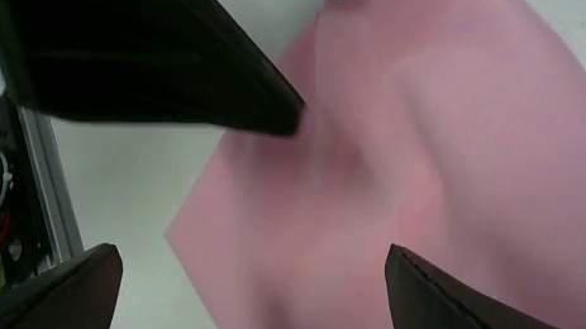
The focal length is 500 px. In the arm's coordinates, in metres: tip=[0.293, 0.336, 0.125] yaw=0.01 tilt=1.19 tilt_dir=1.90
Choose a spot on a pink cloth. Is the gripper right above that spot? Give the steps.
Pink cloth: pixel (460, 141)
Going straight down, the gripper lands at: (402, 274)
Offset right in the picture ~ 0.031 m
Offset up in the picture ~ 0.059 m
Picture right, in the arm's axes = (cos(yaw), sin(yaw)) = (cos(0.01), sin(0.01)) = (1.000, 0.010)
Picture up, in the arm's axes = (-sin(yaw), cos(yaw)) = (-0.010, 1.000)
Move = offset right * picture right + offset up * picture up = 0.031 * (1.000, 0.010) + 0.059 * (-0.010, 1.000) = (0.030, 0.059) m
New position = tip + move = (0.293, 0.336) + (0.030, 0.059) = (0.323, 0.395) m
Distance to move = sqrt(0.030**2 + 0.059**2) = 0.066 m
Lined up (within 0.02 m)? 0.066 >= 0.02, so no
